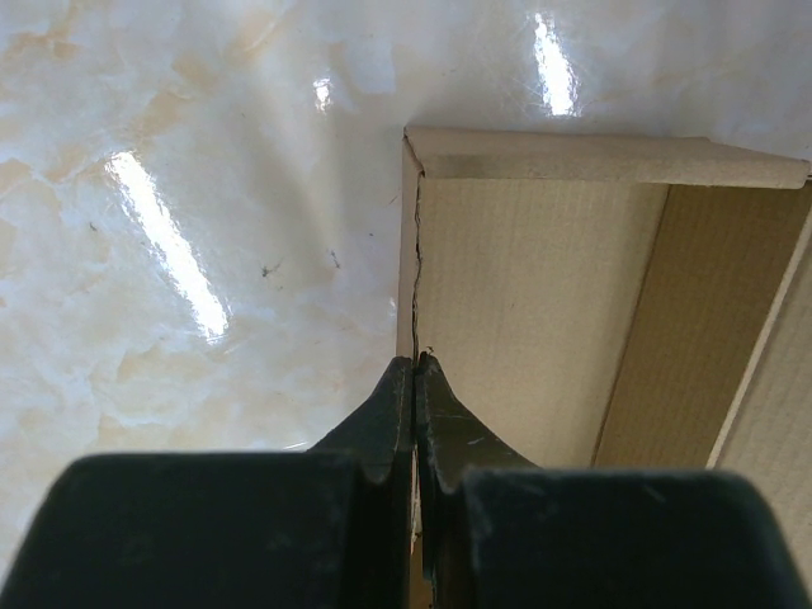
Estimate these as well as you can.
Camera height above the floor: 0.158 meters
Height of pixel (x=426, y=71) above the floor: 0.000 meters
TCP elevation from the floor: 0.033 meters
